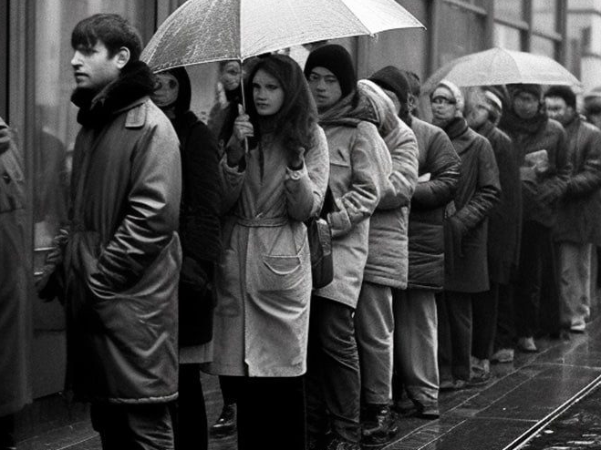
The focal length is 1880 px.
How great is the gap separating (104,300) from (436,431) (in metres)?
3.40

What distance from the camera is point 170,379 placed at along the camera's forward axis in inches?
244

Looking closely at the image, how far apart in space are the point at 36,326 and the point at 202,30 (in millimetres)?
2472

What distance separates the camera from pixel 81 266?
612 cm

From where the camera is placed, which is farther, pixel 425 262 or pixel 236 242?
pixel 425 262

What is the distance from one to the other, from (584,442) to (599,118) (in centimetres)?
861

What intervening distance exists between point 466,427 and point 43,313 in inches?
83.9

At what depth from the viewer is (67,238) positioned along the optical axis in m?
6.28

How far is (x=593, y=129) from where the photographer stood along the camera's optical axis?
14.0m

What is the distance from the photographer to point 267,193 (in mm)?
7156

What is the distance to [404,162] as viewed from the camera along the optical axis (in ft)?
28.9

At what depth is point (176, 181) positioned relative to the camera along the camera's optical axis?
616 cm

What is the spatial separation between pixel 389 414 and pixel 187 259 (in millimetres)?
2480

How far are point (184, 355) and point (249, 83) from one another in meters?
1.11

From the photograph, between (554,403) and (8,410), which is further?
(554,403)

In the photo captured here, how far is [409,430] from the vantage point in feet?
29.9

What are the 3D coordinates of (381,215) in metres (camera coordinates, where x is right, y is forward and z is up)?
(0.38, 8.86, 0.05)

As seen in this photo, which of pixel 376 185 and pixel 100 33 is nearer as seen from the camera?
pixel 100 33

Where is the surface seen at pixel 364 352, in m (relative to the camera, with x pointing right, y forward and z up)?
(0.29, 8.65, -0.59)

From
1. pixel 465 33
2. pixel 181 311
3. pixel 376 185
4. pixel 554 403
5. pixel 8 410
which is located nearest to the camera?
pixel 8 410

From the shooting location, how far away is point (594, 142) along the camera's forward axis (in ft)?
45.9

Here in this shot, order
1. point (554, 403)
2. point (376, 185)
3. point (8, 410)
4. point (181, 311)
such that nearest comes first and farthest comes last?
point (8, 410), point (181, 311), point (376, 185), point (554, 403)

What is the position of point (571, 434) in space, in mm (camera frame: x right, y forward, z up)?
(1312, 9071, -1019)
